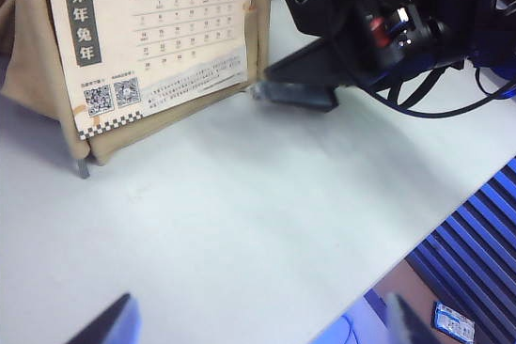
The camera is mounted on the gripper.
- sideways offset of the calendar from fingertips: 9.8 centimeters to the left.
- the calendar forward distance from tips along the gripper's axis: 22.7 centimeters.
